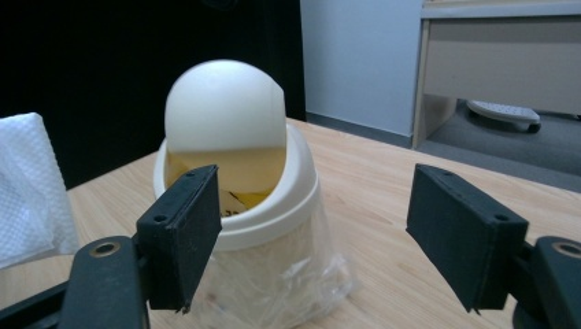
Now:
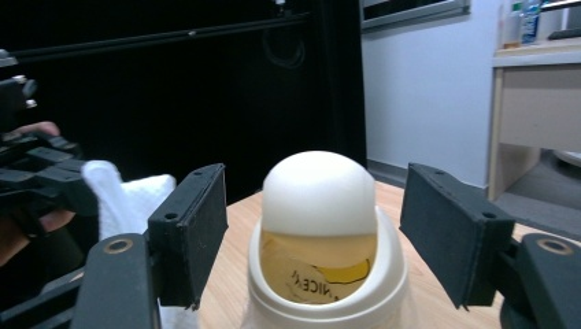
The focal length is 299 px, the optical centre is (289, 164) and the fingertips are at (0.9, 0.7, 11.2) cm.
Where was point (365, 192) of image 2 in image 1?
[272, 103]
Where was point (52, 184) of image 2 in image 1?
out of view
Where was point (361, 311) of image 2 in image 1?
[268, 221]
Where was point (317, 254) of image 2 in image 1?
[229, 175]
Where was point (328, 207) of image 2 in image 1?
[233, 119]
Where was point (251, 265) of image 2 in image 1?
[155, 187]
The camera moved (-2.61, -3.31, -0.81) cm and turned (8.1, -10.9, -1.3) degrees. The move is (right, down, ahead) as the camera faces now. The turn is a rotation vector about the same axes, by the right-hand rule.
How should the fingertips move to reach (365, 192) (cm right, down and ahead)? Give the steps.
In image 1: (272, 103)
Lens distortion: small
Without the rotation = (272, 103) rotated by (-8.1, 10.9, 1.3) degrees = (330, 146)
Parallax in y = 146 - 192 = -46 px
Pixels from centre = 146 - 164 = -18 px
Depth = (focal length × move down - pixels from centre × move ahead) / parallax = (299 × (-3.31) - (-18) × (-0.81)) / (-46) = (-989.69 - 14.58) / (-46) = -1004.27 / (-46) = 21.8 cm
Right of the camera = (x - centre x) × depth / focal length = (365 - 289) × 21.8 / 299 = 5.5 cm
Down from the camera = (y - centre y) × depth / focal length = (192 - 164) × 21.8 / 299 = 2.0 cm
From the fingertips = (right, down, depth) - fingertips = (5.5, 2.0, 21.8) - (0.9, 0.7, 11.2) = (4.6, 1.3, 10.6) cm
Would the fingertips close on that exact spot? no
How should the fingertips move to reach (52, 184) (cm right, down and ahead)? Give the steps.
In image 1: out of view, so can't triangulate
Estimated depth ≈ 16.5 cm
Right of the camera = (x - centre x) × depth / focal length = (52 - 289) × 16.5 / 299 = -13.1 cm
Down from the camera = (y - centre y) × depth / focal length = (184 - 164) × 16.5 / 299 = 1.1 cm
From the fingertips = (right, down, depth) - fingertips = (-13.1, 1.1, 16.5) - (0.9, 0.7, 11.2) = (-14.0, 0.4, 5.3) cm
Would the fingertips close on that exact spot? no
